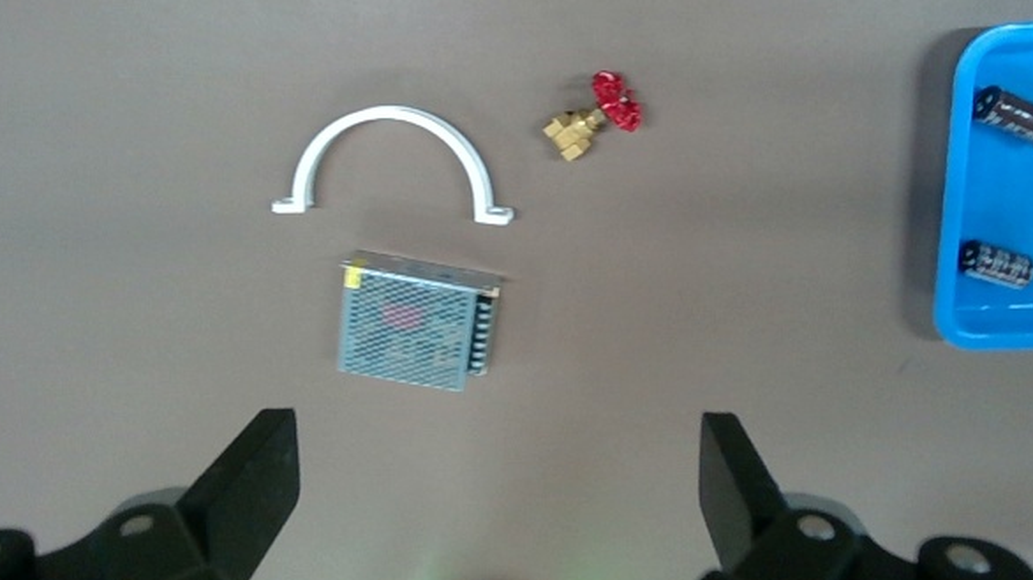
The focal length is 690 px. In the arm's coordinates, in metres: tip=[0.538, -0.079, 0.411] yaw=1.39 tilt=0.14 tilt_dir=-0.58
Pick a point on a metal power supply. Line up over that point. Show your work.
Metal power supply: pixel (413, 319)
Going straight down, the gripper lands at: (556, 157)
Gap right in the picture: about -0.123 m
Gap up in the picture: about -0.134 m
Picture right, in the arm's axes = (cos(yaw), sin(yaw)) = (cos(1.39), sin(1.39)) = (0.180, 0.984)
Picture up, in the arm's axes = (-sin(yaw), cos(yaw)) = (-0.984, 0.180)
Move = gap right * picture right + gap up * picture up = -0.123 * (0.180, 0.984) + (-0.134) * (-0.984, 0.180) = (0.110, -0.145) m
Target = tip + move = (0.538, -0.079) + (0.110, -0.145) = (0.648, -0.224) m
Distance to move = sqrt(0.110^2 + (-0.145)^2) = 0.182 m
Lined up to begin with (within 0.02 m)? 0.182 >= 0.02, so no
